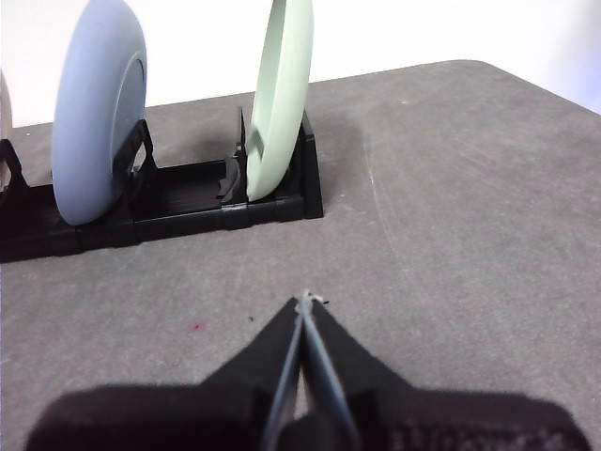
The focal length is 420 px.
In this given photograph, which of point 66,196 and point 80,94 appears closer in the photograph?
point 80,94

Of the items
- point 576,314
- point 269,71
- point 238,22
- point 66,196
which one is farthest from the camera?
point 238,22

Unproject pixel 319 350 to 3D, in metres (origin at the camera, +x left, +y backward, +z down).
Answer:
(-0.002, -0.089, 0.027)

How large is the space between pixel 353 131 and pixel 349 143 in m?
0.039

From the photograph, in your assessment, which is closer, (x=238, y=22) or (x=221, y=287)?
(x=221, y=287)

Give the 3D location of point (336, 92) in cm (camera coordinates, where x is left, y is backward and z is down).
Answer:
(-4.6, -67.9, -21.1)

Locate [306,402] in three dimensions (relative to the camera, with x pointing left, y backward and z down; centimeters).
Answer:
(0.1, -22.2, 9.4)

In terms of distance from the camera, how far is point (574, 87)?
780 millimetres

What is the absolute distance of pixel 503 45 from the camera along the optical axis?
0.729m

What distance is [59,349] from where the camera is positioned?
0.284m

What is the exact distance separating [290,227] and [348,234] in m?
0.054

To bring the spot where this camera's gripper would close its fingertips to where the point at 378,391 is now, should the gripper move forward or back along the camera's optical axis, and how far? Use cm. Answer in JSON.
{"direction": "back", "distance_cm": 7.5}

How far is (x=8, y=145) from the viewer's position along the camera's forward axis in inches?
16.62

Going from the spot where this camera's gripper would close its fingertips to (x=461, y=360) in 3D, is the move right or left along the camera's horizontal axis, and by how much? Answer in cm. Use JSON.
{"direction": "right", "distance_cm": 9.0}

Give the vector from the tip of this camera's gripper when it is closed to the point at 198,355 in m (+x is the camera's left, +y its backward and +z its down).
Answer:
(0.069, -0.136, 0.058)

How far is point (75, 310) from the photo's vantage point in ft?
1.031

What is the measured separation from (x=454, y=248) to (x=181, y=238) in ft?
0.768

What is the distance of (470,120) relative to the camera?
0.531 metres

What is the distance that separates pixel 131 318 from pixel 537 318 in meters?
0.272

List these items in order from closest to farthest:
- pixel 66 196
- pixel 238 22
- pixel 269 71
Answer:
pixel 66 196 → pixel 269 71 → pixel 238 22

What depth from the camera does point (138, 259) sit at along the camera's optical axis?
0.360m

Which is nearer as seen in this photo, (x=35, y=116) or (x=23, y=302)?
(x=23, y=302)

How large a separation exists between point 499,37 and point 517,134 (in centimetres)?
33.2

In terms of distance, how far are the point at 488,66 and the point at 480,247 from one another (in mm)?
508

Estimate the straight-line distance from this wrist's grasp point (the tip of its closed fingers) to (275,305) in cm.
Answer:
17.1

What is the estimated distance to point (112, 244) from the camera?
376 mm

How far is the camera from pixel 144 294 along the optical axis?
0.322 metres
